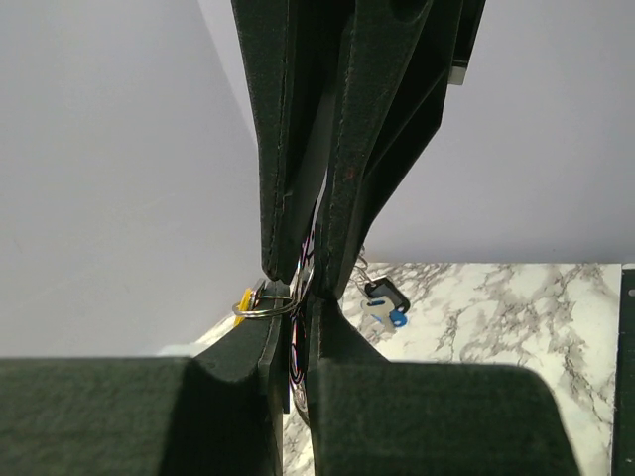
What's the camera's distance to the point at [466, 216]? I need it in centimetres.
74 centimetres, roughly.
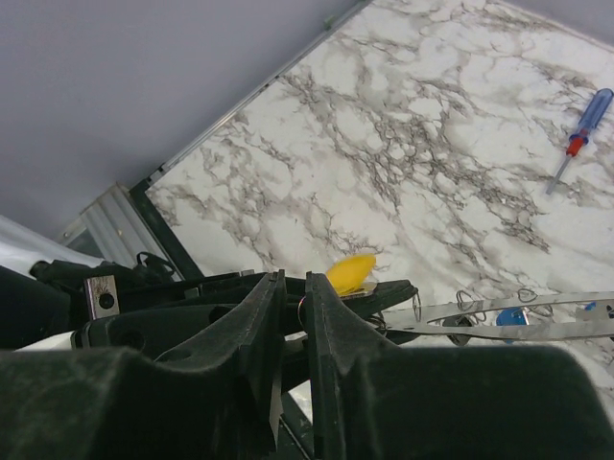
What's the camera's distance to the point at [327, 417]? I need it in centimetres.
6 centimetres, roughly.
